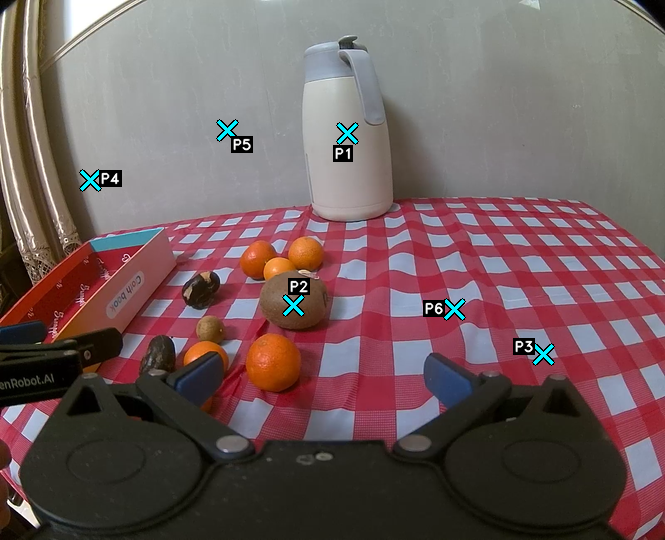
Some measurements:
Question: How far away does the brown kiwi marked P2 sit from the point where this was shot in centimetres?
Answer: Somewhere near 24.1 cm.

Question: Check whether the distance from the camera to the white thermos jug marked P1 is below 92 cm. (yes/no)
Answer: Yes

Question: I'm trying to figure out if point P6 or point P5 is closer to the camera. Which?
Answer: The nearer one is point P6.

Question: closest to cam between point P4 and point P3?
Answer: Pretty sure it's point P3.

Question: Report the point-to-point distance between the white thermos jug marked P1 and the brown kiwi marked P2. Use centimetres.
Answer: I'd say 26.3 cm.

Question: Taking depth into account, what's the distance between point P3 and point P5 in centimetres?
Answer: 59.5 cm or so.

